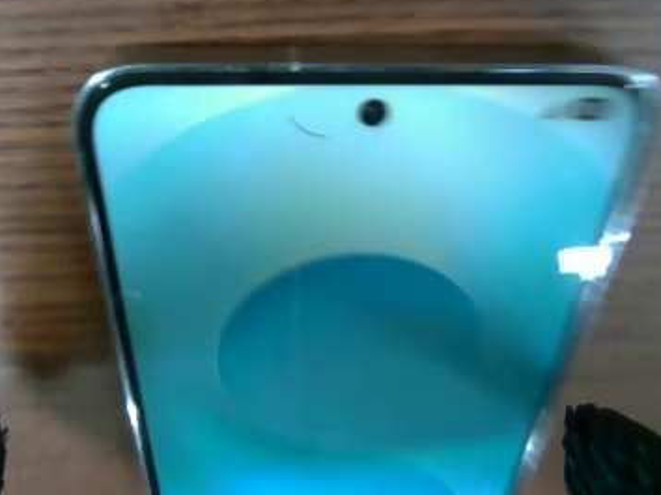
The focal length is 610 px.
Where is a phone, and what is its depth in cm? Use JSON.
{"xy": [363, 217], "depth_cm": 8.1}
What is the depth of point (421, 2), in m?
0.075
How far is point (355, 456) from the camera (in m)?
0.106
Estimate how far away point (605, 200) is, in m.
0.082
